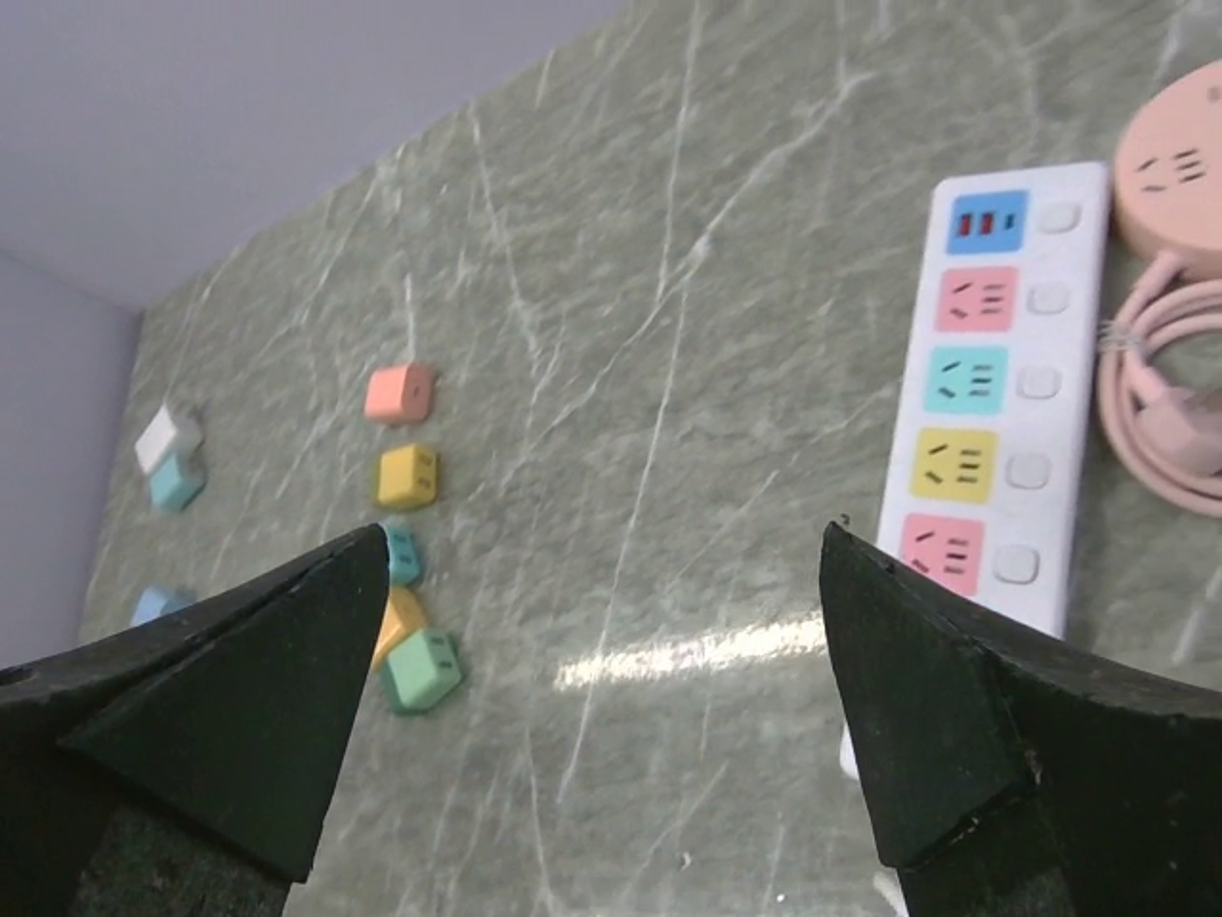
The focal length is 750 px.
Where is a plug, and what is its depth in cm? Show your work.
Location: (1180, 421)
Edges: (1179, 388), (1179, 469)
Apparent size = 469 - 388 = 81 px
True size ≈ 3.5 cm
Depth = focal length × true size / apparent size = 750 × 3.5 / 81 = 32.4 cm
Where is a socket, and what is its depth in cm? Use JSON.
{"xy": [965, 383], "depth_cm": 34.9}
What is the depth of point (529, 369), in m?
0.544
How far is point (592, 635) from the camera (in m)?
0.448
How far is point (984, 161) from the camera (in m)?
0.411
